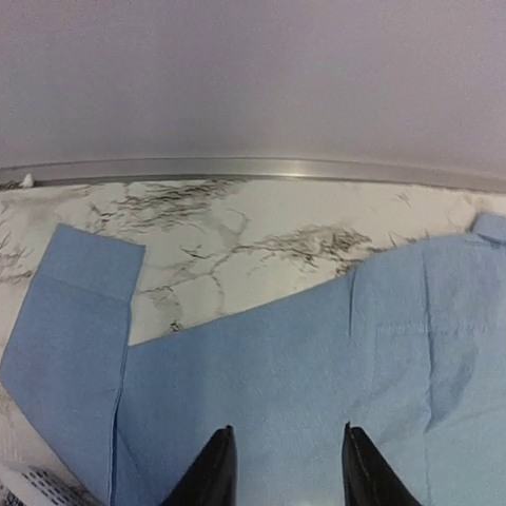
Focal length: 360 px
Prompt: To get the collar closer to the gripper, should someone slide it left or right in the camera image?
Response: left

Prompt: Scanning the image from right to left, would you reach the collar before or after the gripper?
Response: before

